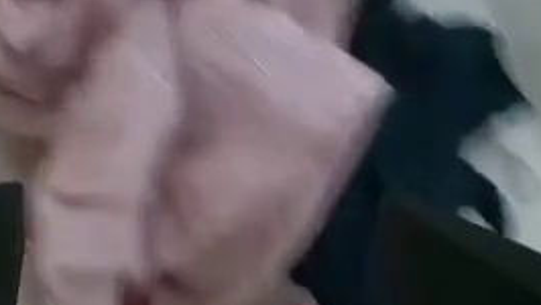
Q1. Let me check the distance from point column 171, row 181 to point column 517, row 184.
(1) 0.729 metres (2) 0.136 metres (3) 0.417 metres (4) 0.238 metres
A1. (4) 0.238 metres

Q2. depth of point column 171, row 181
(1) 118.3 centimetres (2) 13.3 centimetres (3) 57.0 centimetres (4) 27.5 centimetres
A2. (4) 27.5 centimetres

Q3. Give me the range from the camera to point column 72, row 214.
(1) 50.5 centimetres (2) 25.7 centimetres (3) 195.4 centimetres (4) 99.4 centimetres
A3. (2) 25.7 centimetres

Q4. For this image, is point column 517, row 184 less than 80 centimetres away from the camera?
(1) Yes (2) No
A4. (1) Yes

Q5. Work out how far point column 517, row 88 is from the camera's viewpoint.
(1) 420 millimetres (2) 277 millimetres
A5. (1) 420 millimetres

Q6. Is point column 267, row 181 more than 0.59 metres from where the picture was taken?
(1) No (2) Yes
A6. (1) No

